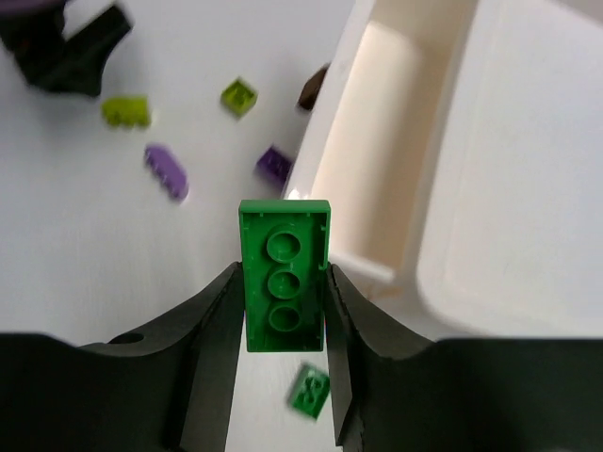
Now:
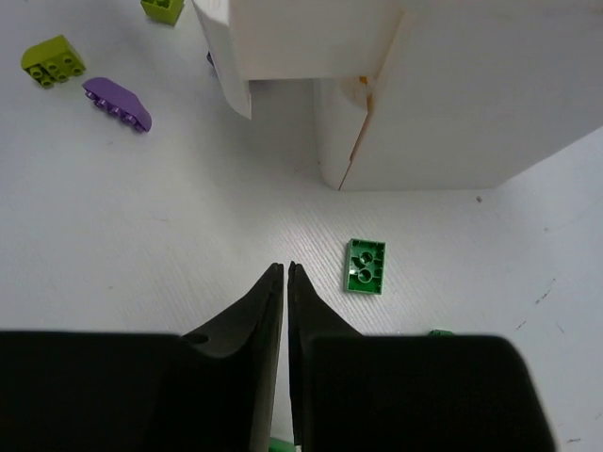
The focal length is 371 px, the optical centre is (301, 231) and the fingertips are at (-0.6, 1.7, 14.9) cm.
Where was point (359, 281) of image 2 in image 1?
[304, 401]
